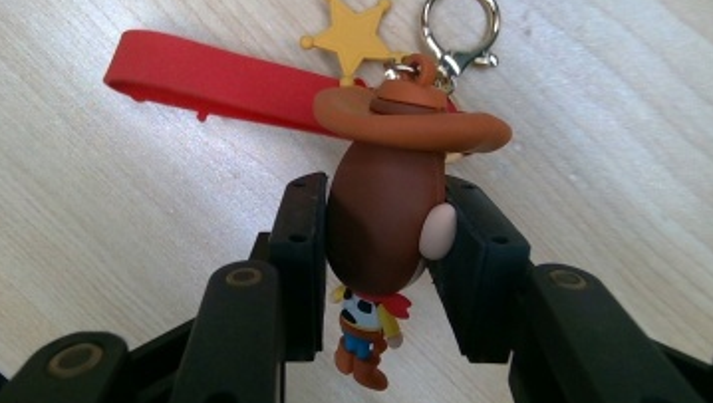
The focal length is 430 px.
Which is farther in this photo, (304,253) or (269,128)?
(269,128)

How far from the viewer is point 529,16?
12.9cm

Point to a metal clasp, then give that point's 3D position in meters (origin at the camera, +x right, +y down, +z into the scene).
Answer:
(459, 22), at (0.031, -0.054, 0.130)

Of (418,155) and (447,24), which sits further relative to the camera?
(447,24)

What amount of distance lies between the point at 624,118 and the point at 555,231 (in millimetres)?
41

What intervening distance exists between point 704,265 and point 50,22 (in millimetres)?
227

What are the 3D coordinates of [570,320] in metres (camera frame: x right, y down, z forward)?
(0.030, 0.017, 0.062)

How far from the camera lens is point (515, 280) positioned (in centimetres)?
7.6

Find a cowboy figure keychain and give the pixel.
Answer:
[390,221]

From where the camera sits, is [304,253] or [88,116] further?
[88,116]

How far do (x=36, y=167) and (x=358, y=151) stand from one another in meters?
0.123

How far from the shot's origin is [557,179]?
14.0cm

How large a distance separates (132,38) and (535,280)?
0.128 m

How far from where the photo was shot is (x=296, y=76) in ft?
0.421

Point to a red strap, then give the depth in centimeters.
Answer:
(211, 80), 12.7 centimeters

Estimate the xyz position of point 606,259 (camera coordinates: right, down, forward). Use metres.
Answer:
(0.083, 0.019, 0.145)

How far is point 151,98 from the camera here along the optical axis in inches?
5.24

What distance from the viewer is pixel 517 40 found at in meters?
0.131

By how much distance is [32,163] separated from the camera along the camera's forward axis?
0.144 m

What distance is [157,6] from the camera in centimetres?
13.2
